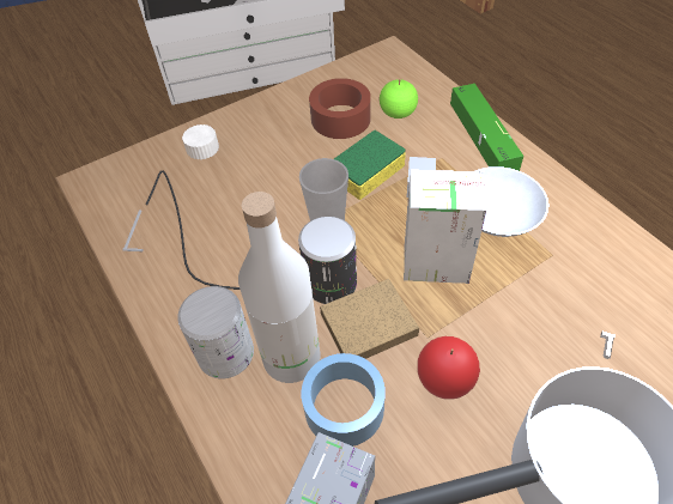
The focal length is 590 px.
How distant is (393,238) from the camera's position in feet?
2.922

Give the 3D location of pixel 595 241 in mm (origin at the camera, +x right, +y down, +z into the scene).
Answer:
(388, -16, 873)

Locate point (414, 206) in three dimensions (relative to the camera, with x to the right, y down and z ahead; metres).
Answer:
(0.096, -0.056, 0.717)

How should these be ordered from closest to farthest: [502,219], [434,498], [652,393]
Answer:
[434,498], [652,393], [502,219]

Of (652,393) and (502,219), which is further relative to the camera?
(502,219)

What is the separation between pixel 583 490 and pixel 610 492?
0.094 ft

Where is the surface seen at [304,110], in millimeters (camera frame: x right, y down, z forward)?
(-58, -260, 1080)

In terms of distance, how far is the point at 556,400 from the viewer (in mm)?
705

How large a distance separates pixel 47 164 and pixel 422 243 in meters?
2.069

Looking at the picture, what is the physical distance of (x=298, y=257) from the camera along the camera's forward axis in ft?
2.034

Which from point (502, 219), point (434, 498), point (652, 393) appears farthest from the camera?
point (502, 219)

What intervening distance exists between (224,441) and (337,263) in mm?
253

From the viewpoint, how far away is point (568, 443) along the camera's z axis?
2.269 feet

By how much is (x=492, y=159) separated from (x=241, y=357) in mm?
511

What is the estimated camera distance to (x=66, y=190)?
98.1 cm

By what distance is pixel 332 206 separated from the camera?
0.823 m

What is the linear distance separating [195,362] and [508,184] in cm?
53.9

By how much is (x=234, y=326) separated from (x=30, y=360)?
1442 millimetres

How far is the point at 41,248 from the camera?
211.6cm

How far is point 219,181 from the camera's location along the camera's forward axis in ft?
3.214

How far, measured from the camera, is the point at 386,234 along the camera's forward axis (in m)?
0.897

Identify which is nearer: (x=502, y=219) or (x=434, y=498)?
(x=434, y=498)
